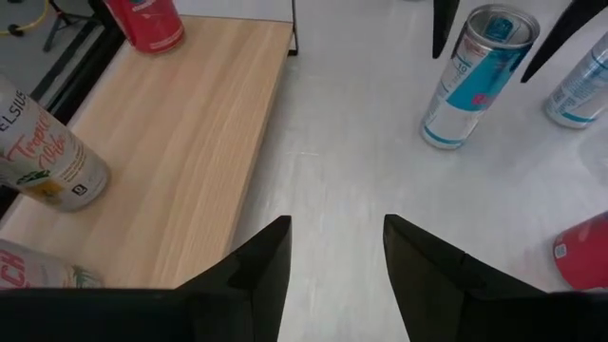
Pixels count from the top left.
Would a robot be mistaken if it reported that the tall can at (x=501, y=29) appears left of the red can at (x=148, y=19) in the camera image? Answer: yes
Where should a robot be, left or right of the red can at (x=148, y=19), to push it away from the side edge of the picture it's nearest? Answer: left
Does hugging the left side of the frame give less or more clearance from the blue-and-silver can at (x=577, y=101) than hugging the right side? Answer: more
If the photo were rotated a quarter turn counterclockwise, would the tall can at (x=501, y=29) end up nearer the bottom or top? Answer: top
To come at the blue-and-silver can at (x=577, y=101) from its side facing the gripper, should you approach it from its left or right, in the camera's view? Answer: left
